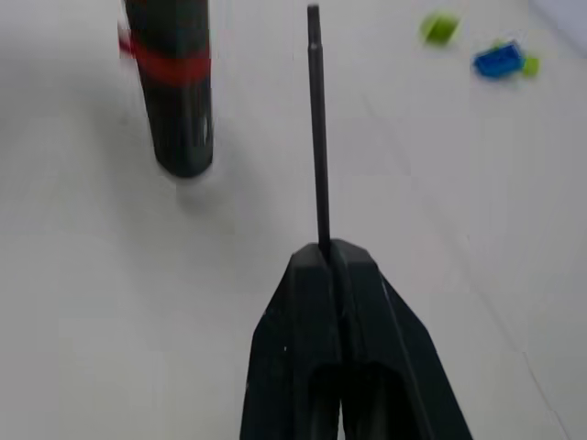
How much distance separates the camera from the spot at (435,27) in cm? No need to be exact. 43
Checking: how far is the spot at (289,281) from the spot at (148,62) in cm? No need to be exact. 12
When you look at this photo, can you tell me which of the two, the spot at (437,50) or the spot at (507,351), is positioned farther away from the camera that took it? spot at (437,50)
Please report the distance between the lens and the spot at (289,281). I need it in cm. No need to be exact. 8
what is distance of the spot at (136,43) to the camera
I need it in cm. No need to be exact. 15
